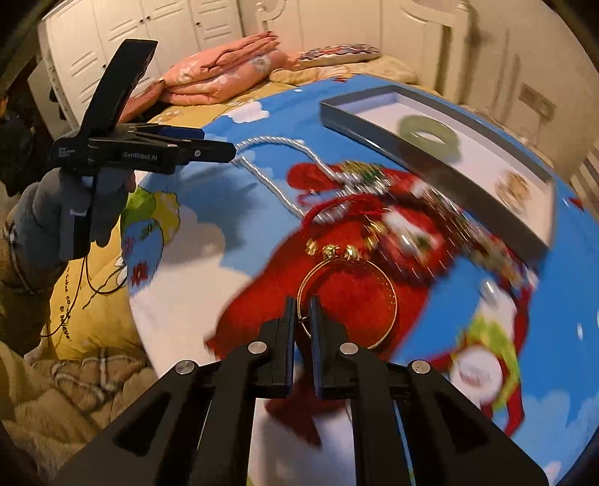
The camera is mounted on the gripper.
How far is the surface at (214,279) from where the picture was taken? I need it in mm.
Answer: Approx. 157 mm
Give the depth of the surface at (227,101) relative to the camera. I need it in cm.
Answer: Approx. 84.3 cm
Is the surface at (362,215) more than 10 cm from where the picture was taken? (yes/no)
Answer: Yes
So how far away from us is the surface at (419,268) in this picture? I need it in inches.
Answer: Approx. 5.5 in
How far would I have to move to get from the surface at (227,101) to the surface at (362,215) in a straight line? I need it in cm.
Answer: Approx. 99.0 cm
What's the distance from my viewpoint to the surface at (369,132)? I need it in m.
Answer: Approx. 0.209 m
